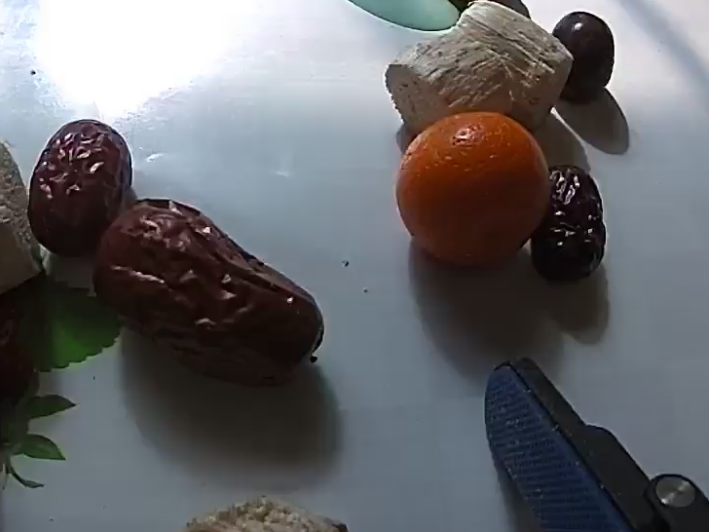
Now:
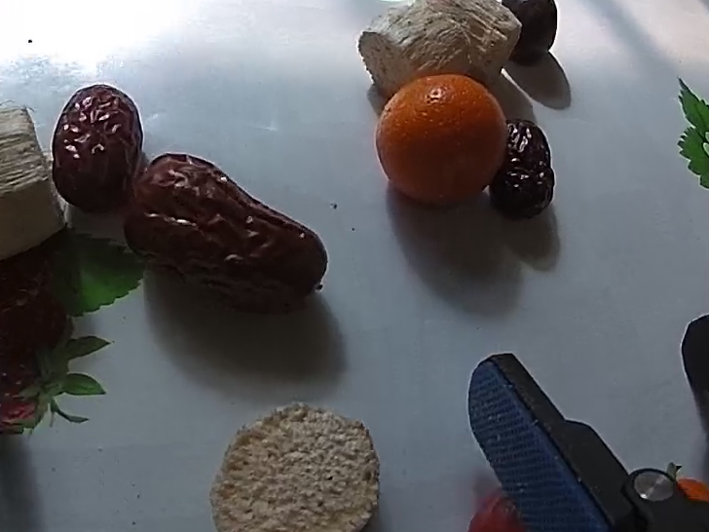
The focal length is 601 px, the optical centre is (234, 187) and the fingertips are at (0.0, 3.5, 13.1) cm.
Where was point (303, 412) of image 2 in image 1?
[265, 511]
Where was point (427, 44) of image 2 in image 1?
[459, 77]
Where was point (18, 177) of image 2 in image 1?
out of view
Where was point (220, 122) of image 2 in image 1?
[228, 164]
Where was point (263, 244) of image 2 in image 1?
[241, 308]
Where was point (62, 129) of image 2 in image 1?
[41, 166]
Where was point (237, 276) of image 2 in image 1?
[208, 342]
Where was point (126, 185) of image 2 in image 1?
[102, 231]
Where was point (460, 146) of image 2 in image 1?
[489, 196]
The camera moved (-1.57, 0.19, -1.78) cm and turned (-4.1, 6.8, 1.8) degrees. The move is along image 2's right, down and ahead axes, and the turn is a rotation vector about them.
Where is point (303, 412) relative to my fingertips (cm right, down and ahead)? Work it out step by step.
Same point in image 1: (265, 511)
Lens distortion: noticeable, but triangulation still works here
With the camera's turn undone = (265, 511) rotated by (4.1, -6.8, -1.8) degrees = (203, 457)
Shift in x = 203 - 303 = -100 px
Pixels from centre = 203 - 234 = -31 px
Depth = (focal length * move right - pixels from centre * move ahead) / shift = (601 * (-1.57) - (-31) * (-1.78)) / (-100) = (-943.57 - 55.18) / (-100) = -998.75 / (-100) = 10.0 cm
Right of the camera ~ 1.2 cm
Down from the camera ~ 4.0 cm
From the fingertips = (right, down, depth) - fingertips = (1.2, 4.0, 10.0) - (0.0, 3.5, 13.1) = (1.2, 0.5, -3.1) cm
Would closing now pinch that exact spot? maybe
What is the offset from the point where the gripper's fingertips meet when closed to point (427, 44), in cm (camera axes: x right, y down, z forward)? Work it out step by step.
Same point in image 1: (459, 77)
Lens distortion: noticeable, but triangulation still works here
With the camera's turn undone = (459, 77) rotated by (4.1, -6.8, -1.8) degrees = (380, 31)
Shift in x = 380 - 427 = -47 px
Pixels from centre = 380 - 234 = 146 px
Depth = (focal length * move right - pixels from centre * move ahead) / shift = (601 * (-1.57) - 146 * (-1.78)) / (-47) = (-943.57 - (-259.88)) / (-47) = -683.69 / (-47) = 14.5 cm
Right of the camera ~ 5.0 cm
Down from the camera ~ -3.7 cm
From the fingertips = (right, down, depth) - fingertips = (5.0, -3.7, 14.5) - (0.0, 3.5, 13.1) = (5.0, -7.2, 1.4) cm
Would closing now pinch that exact spot? no
